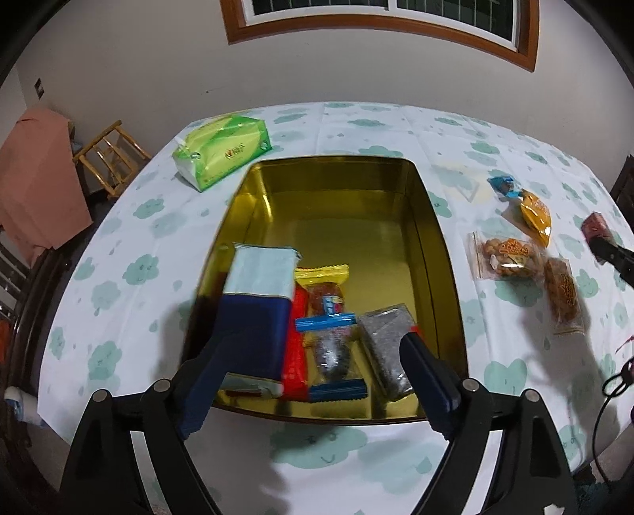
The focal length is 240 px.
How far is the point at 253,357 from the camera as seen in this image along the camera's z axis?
0.147 metres

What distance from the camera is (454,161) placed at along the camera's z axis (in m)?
0.308

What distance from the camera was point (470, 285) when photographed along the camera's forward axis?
0.639 ft

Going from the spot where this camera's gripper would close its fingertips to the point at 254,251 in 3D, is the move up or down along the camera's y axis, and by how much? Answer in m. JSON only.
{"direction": "up", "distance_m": 0.050}

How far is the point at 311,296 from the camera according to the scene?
181 millimetres

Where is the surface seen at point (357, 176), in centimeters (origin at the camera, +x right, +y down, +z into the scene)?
(4.6, -10.2, 25.4)

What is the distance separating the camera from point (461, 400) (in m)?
0.063

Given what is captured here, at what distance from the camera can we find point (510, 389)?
0.136 metres

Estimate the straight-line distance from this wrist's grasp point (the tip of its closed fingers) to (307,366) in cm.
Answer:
5.1

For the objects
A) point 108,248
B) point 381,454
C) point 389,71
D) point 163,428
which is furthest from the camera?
point 389,71

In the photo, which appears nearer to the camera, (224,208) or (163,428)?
(163,428)

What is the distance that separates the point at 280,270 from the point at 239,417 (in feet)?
0.390

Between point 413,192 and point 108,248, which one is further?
point 108,248

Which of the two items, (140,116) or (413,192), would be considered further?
(140,116)

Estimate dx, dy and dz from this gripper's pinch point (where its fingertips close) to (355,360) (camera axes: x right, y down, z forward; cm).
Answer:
(2.8, 2.9, 3.1)

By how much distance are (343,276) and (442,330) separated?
8.8cm

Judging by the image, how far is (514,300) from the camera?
0.590ft

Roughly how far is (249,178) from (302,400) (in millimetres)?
213

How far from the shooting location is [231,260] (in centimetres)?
20.8

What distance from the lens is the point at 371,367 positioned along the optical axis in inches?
6.56

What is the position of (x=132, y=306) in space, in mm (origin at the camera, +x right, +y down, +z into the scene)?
(-204, 41, 214)

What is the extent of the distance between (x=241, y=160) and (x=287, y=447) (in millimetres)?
350

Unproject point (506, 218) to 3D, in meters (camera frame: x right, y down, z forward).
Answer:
(0.243, -0.065, 0.238)

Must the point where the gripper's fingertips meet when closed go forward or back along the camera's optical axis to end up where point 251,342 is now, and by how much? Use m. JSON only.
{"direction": "forward", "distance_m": 0.023}

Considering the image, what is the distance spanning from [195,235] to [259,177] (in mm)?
100

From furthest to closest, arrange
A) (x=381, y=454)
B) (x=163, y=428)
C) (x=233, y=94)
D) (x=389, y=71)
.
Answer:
(x=233, y=94)
(x=389, y=71)
(x=381, y=454)
(x=163, y=428)

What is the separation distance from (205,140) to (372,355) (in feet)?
1.112
